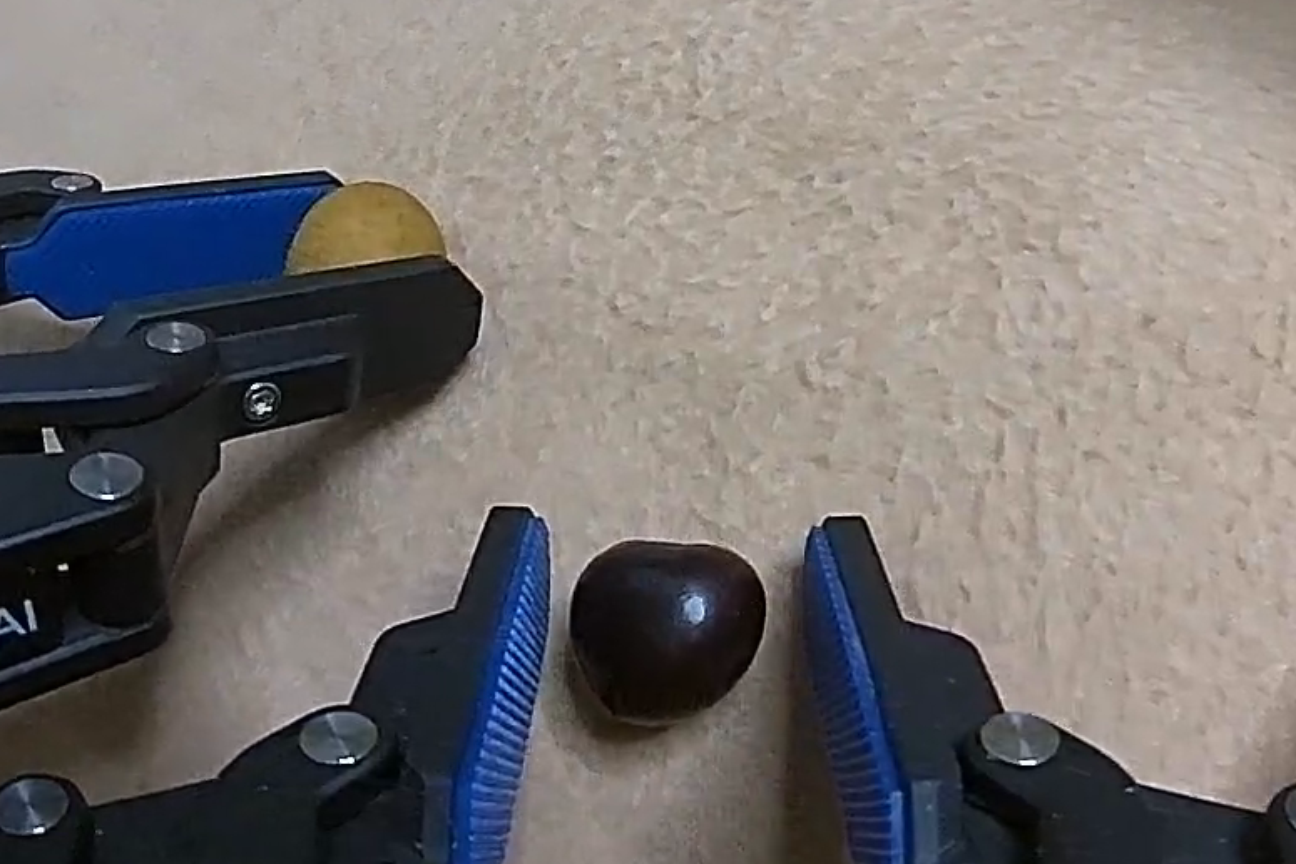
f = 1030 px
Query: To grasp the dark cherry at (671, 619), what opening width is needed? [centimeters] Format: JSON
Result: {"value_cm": 2.3}
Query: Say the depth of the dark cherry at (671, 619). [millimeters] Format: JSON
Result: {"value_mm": 113}
